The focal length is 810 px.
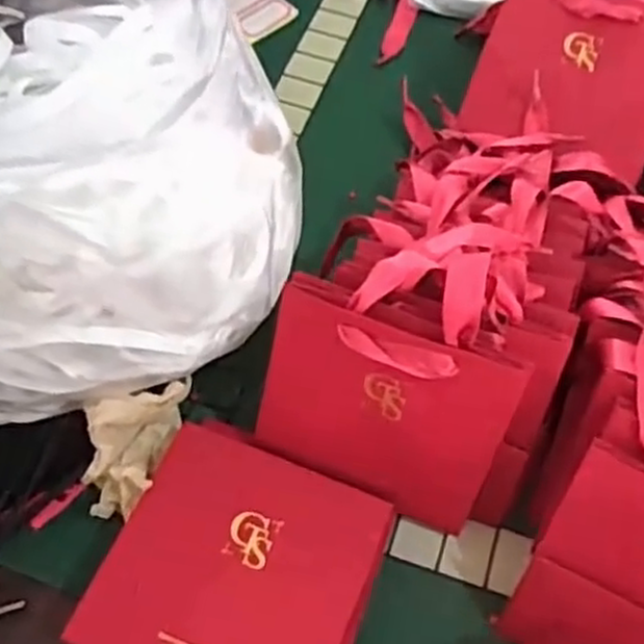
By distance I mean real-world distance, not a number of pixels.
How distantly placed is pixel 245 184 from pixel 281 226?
4.9 cm

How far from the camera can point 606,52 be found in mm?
596

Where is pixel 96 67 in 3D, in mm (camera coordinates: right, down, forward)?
(-114, -129, 411)

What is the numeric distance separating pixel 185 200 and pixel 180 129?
0.037 metres

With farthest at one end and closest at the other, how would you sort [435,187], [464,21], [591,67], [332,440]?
[464,21], [591,67], [435,187], [332,440]

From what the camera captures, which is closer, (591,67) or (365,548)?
(365,548)

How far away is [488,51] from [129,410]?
373 mm

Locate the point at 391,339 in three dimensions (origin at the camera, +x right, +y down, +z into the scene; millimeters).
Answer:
(38, 9, 430)

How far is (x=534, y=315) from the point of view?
1.540 ft

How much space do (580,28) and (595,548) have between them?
1.269 ft

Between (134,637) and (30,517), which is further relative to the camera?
(30,517)

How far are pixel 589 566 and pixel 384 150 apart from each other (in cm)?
37.2

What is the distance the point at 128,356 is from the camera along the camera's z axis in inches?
17.45

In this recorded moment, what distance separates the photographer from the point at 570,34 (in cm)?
60.0

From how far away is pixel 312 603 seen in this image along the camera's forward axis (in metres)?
0.453

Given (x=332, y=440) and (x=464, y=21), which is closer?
(x=332, y=440)

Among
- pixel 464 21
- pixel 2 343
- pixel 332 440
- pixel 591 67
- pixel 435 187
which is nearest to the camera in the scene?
pixel 2 343

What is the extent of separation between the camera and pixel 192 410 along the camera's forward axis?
0.543m

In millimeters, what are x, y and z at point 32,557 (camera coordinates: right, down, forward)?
(-174, 141, 495)

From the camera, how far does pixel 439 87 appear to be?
0.701m

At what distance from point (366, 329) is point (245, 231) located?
0.084 metres

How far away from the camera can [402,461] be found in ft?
1.564

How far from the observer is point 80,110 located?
403 mm
